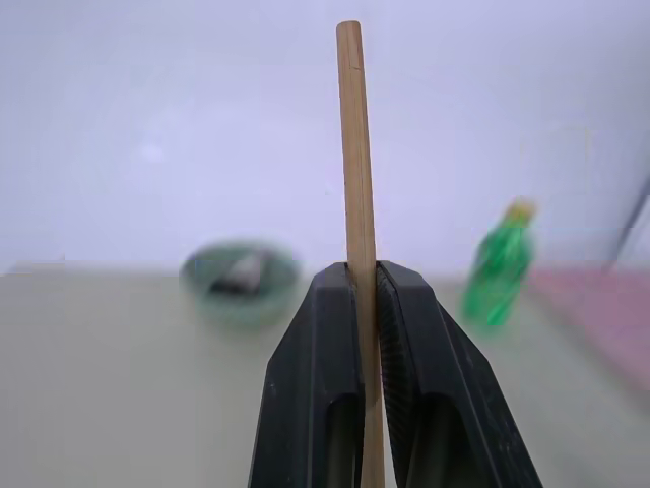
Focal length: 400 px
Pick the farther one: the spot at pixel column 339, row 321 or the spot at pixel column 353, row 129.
spot at pixel column 353, row 129
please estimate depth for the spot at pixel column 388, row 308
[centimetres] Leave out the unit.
7.9
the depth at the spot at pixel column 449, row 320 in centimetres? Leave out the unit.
7.3
